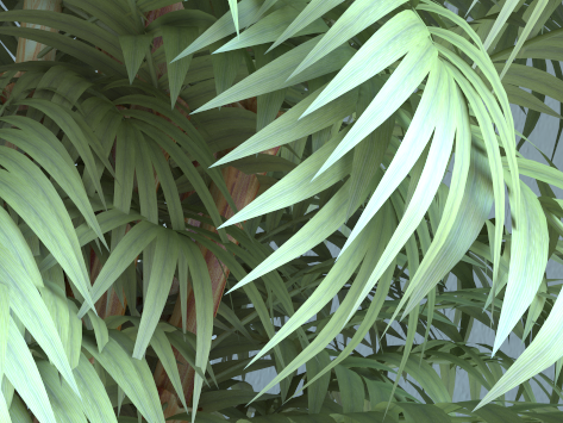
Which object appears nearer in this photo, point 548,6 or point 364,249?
point 364,249

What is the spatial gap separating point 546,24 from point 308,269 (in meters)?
0.27

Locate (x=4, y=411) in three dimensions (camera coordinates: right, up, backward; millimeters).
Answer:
(-90, -65, -340)

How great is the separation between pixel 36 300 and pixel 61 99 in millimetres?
171

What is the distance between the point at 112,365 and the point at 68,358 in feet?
0.06

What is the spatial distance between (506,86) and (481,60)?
0.25 meters

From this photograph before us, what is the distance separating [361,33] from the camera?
0.53 metres

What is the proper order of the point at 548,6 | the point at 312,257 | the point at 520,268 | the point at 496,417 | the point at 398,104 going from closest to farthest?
the point at 398,104 → the point at 520,268 → the point at 496,417 → the point at 548,6 → the point at 312,257

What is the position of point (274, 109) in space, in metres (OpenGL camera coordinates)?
(0.00, 0.04, -0.43)

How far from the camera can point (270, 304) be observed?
0.53 meters

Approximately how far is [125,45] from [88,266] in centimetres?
10

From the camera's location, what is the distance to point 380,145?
0.42 meters

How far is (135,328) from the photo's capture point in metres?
0.50

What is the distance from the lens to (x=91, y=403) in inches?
15.2

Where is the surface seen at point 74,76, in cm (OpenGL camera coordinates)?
(-11, 7, -54)

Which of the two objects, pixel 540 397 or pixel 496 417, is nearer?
pixel 496 417

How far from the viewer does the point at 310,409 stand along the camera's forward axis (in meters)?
0.54

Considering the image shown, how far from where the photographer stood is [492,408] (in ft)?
1.58

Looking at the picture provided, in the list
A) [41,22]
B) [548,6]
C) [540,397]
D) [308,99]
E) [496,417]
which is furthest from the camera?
[540,397]

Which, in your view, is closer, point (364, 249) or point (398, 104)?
point (398, 104)

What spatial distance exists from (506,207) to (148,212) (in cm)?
120

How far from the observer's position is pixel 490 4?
25.4 inches

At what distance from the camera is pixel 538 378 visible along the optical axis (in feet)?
5.14
